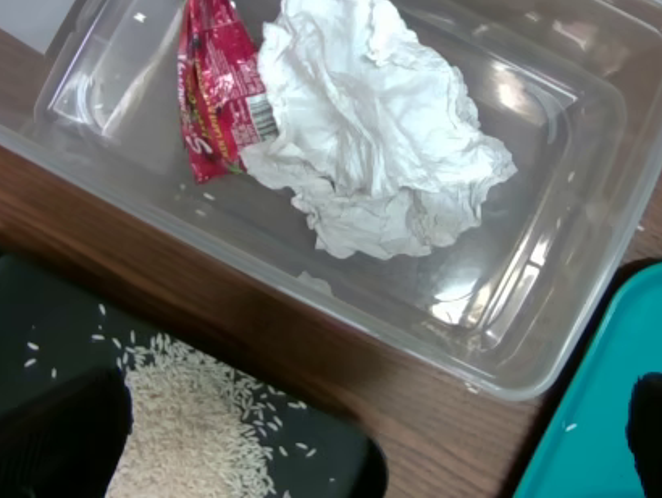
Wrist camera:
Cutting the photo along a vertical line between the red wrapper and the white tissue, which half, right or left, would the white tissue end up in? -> right
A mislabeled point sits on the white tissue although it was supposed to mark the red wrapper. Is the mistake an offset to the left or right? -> right
